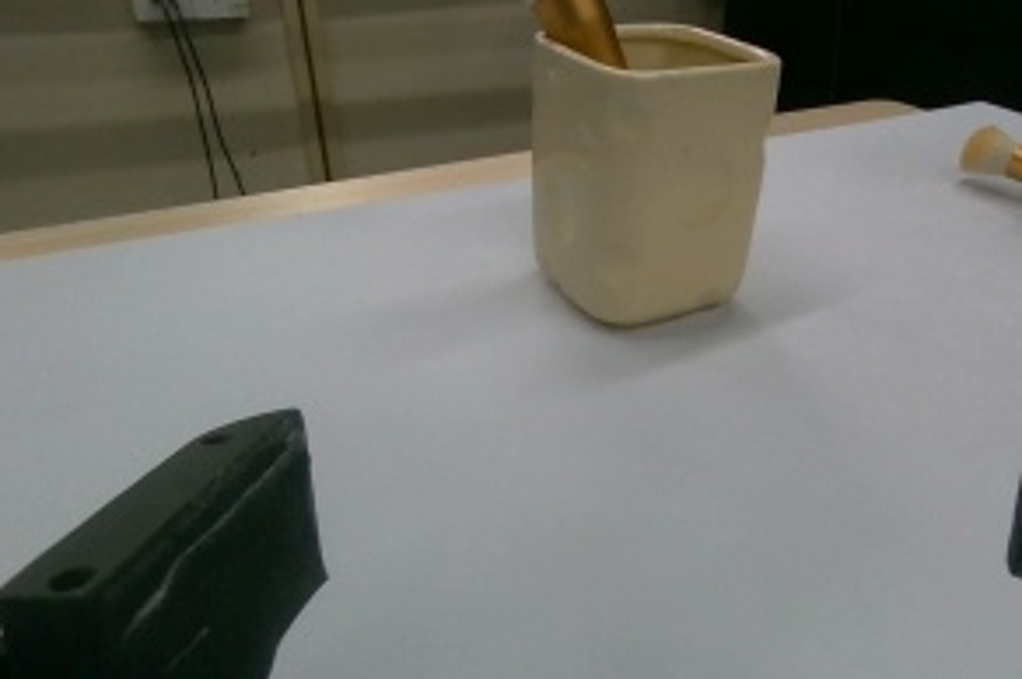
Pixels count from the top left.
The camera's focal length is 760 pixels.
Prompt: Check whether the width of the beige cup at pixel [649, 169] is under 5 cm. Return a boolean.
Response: false

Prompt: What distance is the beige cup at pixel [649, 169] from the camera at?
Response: 11 in

